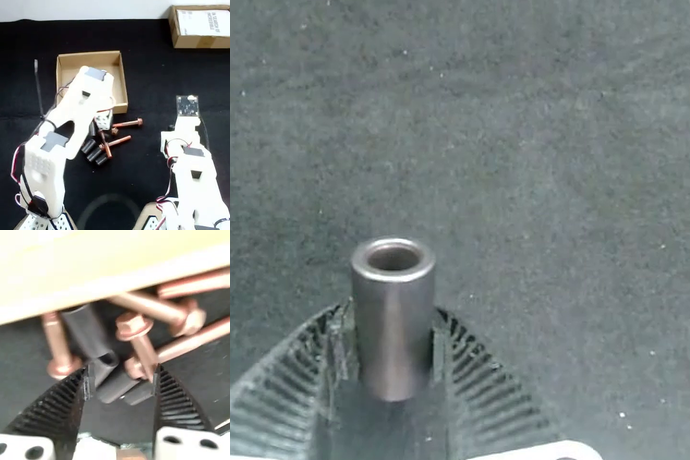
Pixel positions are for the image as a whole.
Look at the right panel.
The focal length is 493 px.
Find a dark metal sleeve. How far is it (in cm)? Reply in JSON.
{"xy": [394, 290], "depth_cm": 10.7}
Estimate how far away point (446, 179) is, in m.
0.153
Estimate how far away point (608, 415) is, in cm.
14.5
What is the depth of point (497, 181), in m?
0.153
